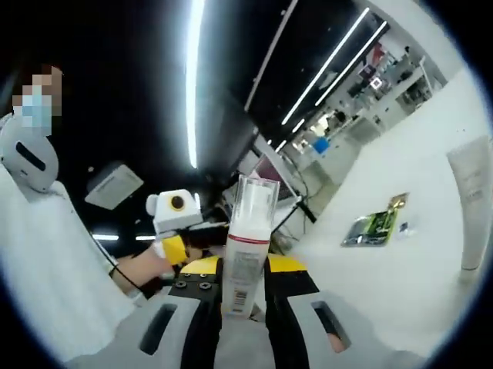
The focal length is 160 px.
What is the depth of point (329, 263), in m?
0.355
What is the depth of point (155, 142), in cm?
248.7
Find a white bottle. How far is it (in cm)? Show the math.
Location: (252, 218)
Opposite edges: (227, 243), (268, 251)
Size in the image = √((268 - 227)² + (251 - 243)²) = 42 px
Actual size ≈ 2.6 cm
Distance = focal length · actual size / size in the image = 160 · 2.6 / 42 = 9.9 cm
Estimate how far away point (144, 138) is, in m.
2.289
